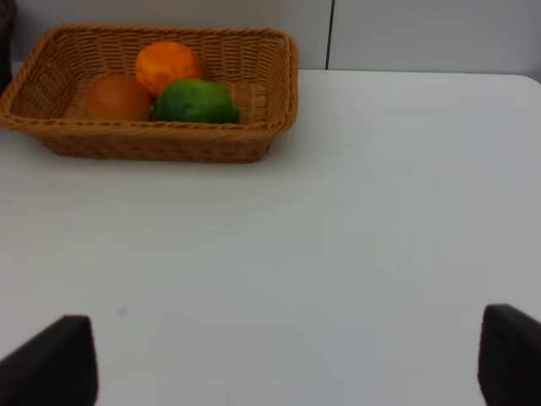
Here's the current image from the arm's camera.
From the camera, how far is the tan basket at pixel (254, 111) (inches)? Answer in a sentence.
The camera is 24.0 inches from the tan basket at pixel (254, 111).
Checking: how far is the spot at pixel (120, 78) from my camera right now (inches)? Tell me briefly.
Looks like 21.7 inches.
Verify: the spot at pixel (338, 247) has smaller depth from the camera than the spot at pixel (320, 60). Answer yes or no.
yes
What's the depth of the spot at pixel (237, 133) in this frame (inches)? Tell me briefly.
Roughly 19.3 inches from the viewpoint.
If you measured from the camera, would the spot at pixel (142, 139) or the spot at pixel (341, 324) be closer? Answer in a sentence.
The closer one is the spot at pixel (341, 324).
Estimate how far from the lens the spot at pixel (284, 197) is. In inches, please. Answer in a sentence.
I'd estimate 20.6 inches.
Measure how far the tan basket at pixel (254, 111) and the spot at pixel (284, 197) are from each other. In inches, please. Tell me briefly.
Approximately 5.5 inches.
